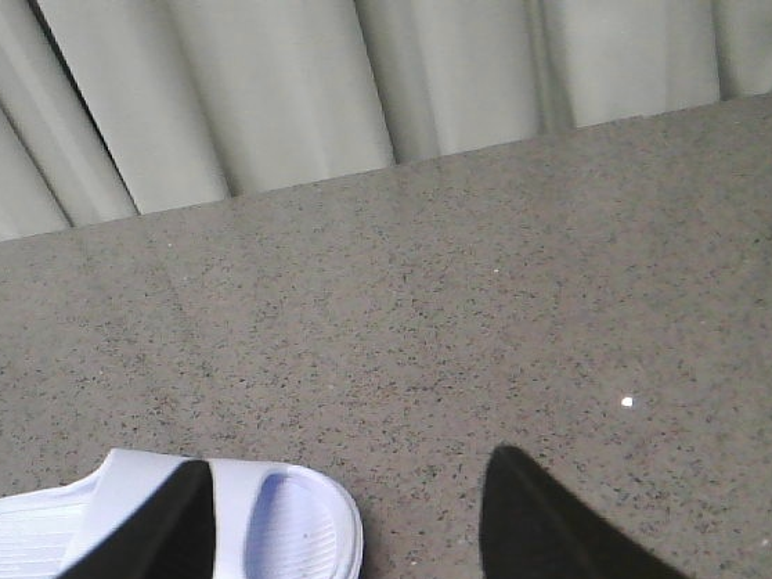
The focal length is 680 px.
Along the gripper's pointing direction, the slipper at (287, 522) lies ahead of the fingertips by 0.18 metres.
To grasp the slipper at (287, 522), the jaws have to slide left.
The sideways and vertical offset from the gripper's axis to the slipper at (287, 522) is 0.03 metres left and 0.14 metres down.
